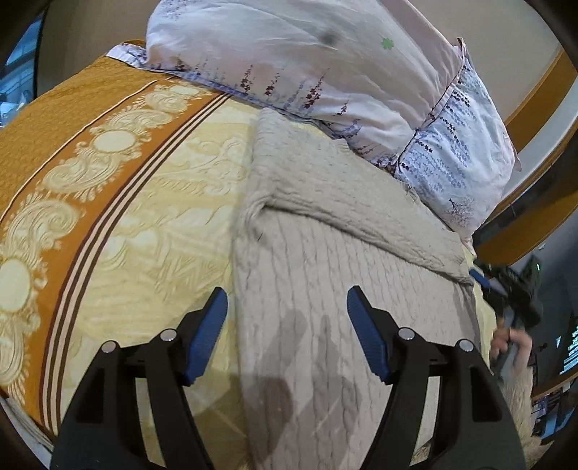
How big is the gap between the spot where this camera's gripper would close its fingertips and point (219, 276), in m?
0.04

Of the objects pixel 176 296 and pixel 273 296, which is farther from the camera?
pixel 273 296

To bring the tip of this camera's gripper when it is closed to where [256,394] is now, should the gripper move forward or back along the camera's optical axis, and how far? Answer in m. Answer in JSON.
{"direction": "back", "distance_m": 0.033}

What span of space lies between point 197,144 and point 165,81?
0.529 ft

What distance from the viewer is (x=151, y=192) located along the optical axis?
137 millimetres

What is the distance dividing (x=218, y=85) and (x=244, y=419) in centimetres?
38.7

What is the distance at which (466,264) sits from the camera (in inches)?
14.12

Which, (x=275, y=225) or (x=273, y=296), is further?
(x=275, y=225)

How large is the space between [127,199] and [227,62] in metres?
0.24

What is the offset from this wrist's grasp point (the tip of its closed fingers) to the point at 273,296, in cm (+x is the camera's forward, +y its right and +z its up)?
(0.6, -0.9, -0.3)

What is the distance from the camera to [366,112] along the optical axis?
0.997 feet

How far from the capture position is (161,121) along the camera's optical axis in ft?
0.59

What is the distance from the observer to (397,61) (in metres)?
0.23

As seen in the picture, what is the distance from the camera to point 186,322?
0.08 meters

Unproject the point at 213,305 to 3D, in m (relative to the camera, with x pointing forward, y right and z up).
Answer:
(0.093, -0.033, -0.031)

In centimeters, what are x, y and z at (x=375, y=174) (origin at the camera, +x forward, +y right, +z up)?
(35.0, 14.9, 10.6)

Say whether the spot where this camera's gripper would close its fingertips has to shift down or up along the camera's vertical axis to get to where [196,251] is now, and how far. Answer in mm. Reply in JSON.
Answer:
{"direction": "up", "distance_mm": 26}

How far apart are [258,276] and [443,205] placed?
1.554 feet

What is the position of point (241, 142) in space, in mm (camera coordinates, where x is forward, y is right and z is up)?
(220, -50, 101)

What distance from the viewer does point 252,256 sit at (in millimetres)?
144

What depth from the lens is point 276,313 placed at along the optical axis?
0.13 m

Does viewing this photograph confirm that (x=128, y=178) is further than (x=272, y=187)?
No

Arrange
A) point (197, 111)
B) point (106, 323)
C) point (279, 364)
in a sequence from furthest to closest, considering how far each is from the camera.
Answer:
point (197, 111)
point (279, 364)
point (106, 323)

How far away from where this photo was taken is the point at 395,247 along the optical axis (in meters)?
0.25

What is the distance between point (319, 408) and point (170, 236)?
14.5cm

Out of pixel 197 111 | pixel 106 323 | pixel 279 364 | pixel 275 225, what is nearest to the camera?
pixel 106 323

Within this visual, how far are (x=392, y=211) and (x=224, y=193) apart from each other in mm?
252
